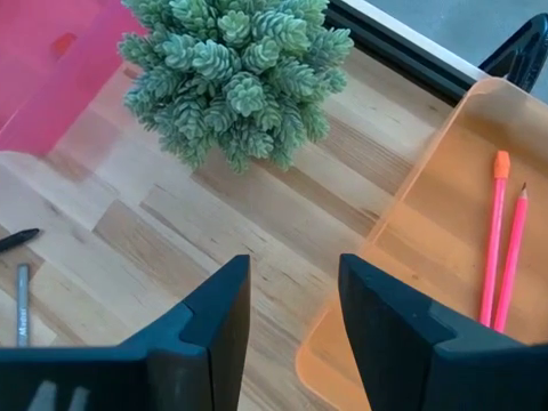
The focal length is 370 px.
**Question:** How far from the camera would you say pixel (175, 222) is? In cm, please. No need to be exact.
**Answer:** It's roughly 33 cm from the lens.

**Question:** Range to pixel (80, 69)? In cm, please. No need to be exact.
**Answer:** It's 30 cm away.

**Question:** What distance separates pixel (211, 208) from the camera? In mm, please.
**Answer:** 328 mm from the camera.

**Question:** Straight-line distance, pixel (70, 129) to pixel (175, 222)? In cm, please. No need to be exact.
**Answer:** 14 cm

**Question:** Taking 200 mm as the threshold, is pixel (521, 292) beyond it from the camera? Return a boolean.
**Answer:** true

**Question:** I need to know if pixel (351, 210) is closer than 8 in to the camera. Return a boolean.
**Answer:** false

